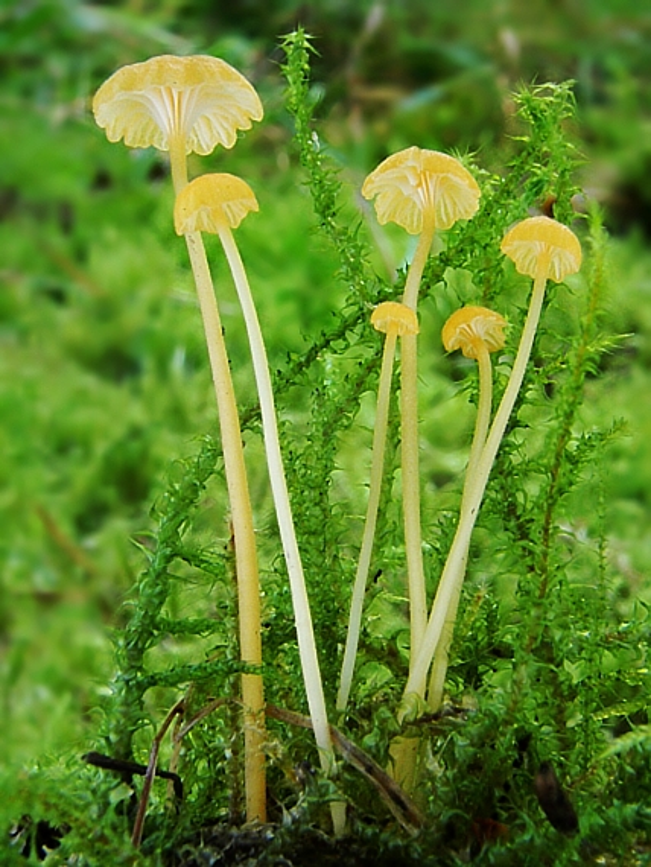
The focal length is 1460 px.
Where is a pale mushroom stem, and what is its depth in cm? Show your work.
Pixel: (239, 507)
Opposite edges: (180, 146), (262, 817)
Size in the image = √((262 − 180)² + (817 − 146)²) = 676 px
Actual size ≈ 4.3 cm
Depth = focal length × actual size / size in the image = 1460 × 4.3 / 676 = 9.3 cm
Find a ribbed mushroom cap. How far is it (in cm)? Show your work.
Pixel: (177, 104)
Opposite edges: (93, 105), (259, 102)
Size in the image = √((259 − 93)² + (105 − 102)²) = 166 px
Actual size ≈ 1.1 cm
Depth = focal length × actual size / size in the image = 1460 × 1.1 / 166 = 9.7 cm
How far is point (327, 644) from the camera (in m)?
0.102
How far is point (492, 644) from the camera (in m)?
0.102
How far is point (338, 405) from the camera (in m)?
0.103
